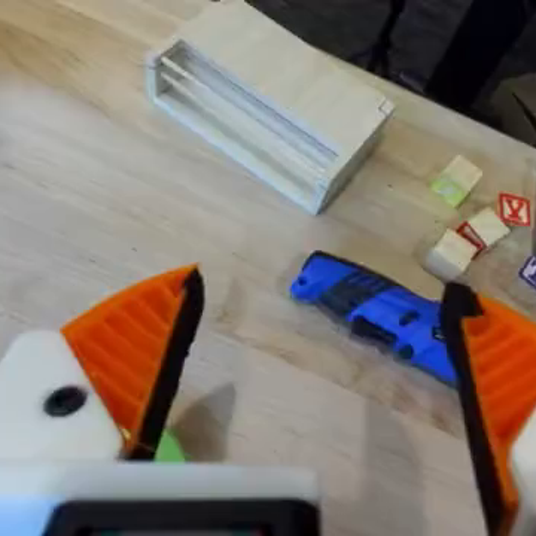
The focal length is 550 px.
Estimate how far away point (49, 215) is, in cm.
41.9
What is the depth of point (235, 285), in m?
0.427
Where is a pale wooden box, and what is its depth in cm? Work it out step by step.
Pixel: (255, 90)
Opposite edges: (225, 153), (301, 42)
Span in the image = sqrt((301 - 225)^2 + (153 - 42)^2) = 135 px
True span ≈ 11.8 cm
Depth = focal length * true span / span in the image = 550 * 11.8 / 135 = 48.1 cm
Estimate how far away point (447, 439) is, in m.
0.411
